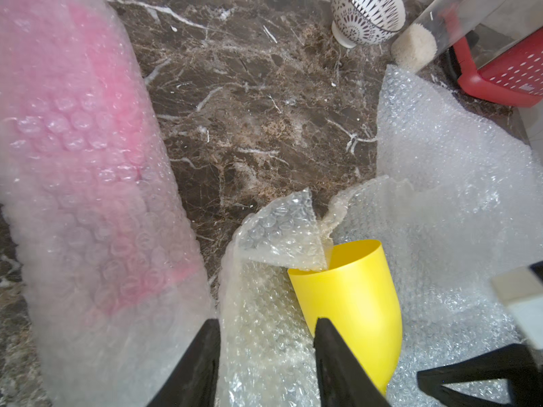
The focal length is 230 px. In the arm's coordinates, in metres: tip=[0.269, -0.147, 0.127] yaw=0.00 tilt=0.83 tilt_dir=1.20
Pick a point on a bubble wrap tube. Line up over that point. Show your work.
Bubble wrap tube: at (49, 81)
Where the gripper would land: (217, 302)
Gap right in the picture ≈ -0.104 m
Gap up in the picture ≈ 0.108 m
Picture right, in the arm's axes = (cos(yaw), sin(yaw)) = (cos(0.00), sin(0.00)) = (1.000, 0.000)
Picture up, in the arm's axes = (-sin(yaw), cos(yaw)) = (0.000, 1.000)
Move = gap right × picture right + gap up × picture up = -0.104 × (1.000, 0.000) + 0.108 × (0.000, 1.000) = (-0.104, 0.108) m
Goal = tip + move = (0.269, -0.147) + (-0.104, 0.108) = (0.165, -0.039) m
Distance to move = √((-0.104)² + 0.108²) = 0.150 m
Lined up already (within 0.02 m)? 0.150 ≥ 0.02, so no
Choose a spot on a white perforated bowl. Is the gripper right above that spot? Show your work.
White perforated bowl: at (368, 21)
Where the gripper would land: (217, 302)
Gap right in the picture ≈ 0.155 m
Gap up in the picture ≈ 0.299 m
Picture right, in the arm's axes = (cos(yaw), sin(yaw)) = (cos(0.00), sin(0.00)) = (1.000, 0.000)
Picture up, in the arm's axes = (-sin(yaw), cos(yaw)) = (0.000, 1.000)
Move = gap right × picture right + gap up × picture up = 0.155 × (1.000, 0.000) + 0.299 × (0.000, 1.000) = (0.155, 0.299) m
Goal = tip + move = (0.269, -0.147) + (0.155, 0.299) = (0.424, 0.152) m
Distance to move = √(0.155² + 0.299²) = 0.337 m
Lined up (within 0.02 m)? 0.337 ≥ 0.02, so no
